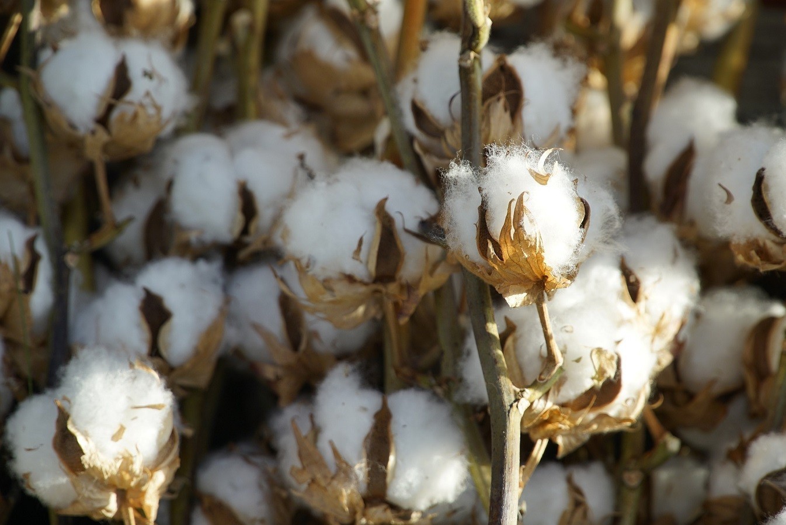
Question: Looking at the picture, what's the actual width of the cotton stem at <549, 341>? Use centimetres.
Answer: about 0.3 cm

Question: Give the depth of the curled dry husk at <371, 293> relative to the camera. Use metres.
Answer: about 0.411 m

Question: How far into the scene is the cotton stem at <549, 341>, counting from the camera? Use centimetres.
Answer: about 37.5 cm

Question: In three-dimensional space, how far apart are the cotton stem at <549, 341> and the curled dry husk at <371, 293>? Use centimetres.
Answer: about 6.8 cm

